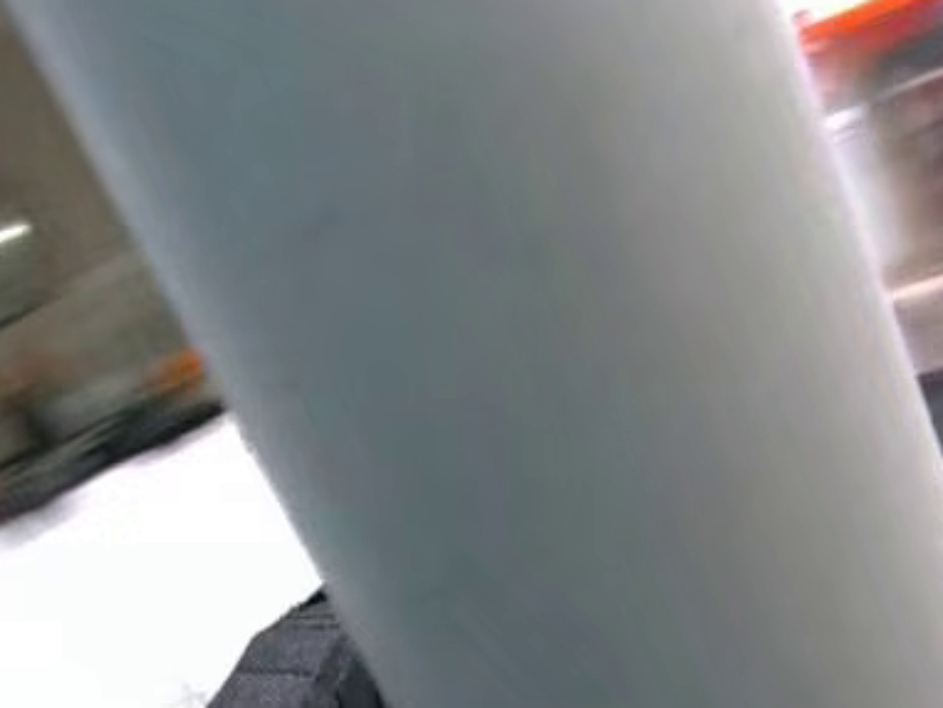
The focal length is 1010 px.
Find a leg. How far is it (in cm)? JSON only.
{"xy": [570, 407], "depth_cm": 5.5}
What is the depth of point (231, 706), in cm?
7.4
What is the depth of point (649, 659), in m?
0.057
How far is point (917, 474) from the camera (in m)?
0.065
